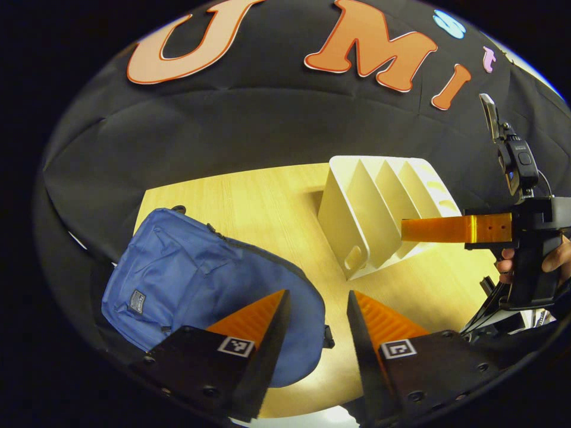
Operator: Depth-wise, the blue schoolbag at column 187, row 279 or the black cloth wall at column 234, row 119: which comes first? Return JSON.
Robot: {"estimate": "blue schoolbag"}
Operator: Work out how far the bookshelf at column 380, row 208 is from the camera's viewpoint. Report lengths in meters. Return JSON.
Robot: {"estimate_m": 0.382}
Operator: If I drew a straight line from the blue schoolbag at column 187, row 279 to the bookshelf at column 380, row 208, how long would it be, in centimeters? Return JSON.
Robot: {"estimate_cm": 43.0}
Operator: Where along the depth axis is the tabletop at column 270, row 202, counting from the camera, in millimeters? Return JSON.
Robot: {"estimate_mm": 565}
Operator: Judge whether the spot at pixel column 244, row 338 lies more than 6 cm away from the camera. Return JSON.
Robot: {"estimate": true}
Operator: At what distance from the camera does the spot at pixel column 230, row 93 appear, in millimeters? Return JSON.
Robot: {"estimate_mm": 367}
